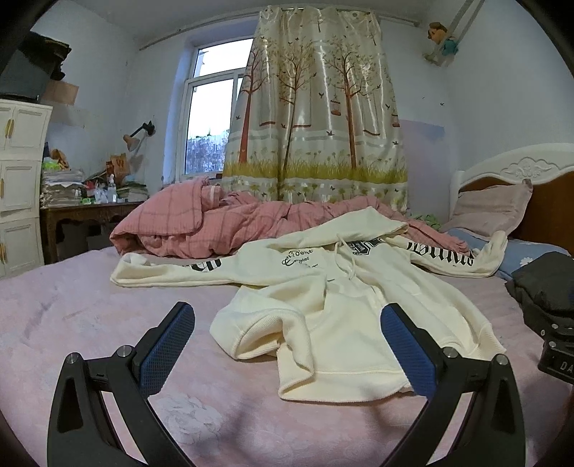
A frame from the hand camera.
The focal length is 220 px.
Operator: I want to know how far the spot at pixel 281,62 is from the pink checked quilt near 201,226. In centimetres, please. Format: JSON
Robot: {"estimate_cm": 140}
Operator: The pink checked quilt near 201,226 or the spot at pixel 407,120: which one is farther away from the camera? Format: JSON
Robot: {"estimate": "spot at pixel 407,120"}
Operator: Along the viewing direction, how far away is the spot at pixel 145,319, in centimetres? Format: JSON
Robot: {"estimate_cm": 30}
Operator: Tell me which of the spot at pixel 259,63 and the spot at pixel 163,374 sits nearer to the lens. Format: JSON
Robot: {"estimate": "spot at pixel 163,374"}
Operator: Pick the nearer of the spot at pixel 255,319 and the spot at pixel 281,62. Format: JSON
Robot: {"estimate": "spot at pixel 255,319"}
